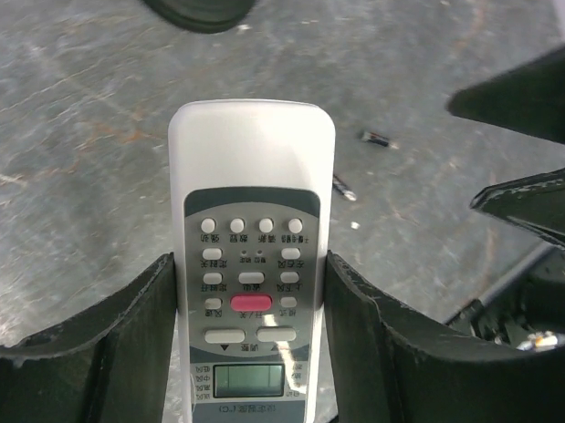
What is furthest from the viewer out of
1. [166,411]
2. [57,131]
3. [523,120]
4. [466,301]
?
[466,301]

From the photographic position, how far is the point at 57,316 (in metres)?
0.25

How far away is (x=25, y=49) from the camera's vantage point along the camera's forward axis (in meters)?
0.25

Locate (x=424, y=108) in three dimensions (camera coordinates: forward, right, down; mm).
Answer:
(437, 154, -113)

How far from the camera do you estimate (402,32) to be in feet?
1.39

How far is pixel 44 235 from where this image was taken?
25.1cm

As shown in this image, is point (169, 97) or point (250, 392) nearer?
point (250, 392)

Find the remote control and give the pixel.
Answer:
(253, 176)

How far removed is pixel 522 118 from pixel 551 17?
0.47m

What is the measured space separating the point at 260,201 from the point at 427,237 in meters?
0.35

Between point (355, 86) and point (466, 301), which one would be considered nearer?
point (355, 86)

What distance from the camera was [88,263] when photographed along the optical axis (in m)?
0.26

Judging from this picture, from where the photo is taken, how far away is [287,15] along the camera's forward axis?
1.156 ft

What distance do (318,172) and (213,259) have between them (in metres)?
0.04

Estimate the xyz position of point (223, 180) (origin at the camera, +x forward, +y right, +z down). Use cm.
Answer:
(12.4, -1.9, -1.0)

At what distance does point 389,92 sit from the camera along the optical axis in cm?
41.1

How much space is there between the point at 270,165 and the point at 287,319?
0.06m

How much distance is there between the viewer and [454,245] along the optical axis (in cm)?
45.3
